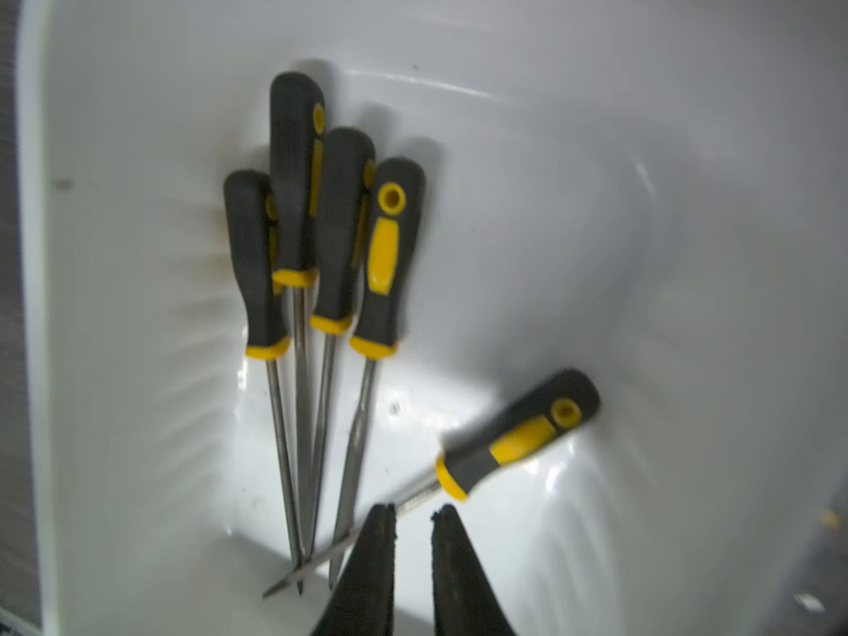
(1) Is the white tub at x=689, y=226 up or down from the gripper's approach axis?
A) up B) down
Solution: A
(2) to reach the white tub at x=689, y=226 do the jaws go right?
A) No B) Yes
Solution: B
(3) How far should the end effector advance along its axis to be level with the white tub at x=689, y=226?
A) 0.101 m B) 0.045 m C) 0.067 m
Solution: B
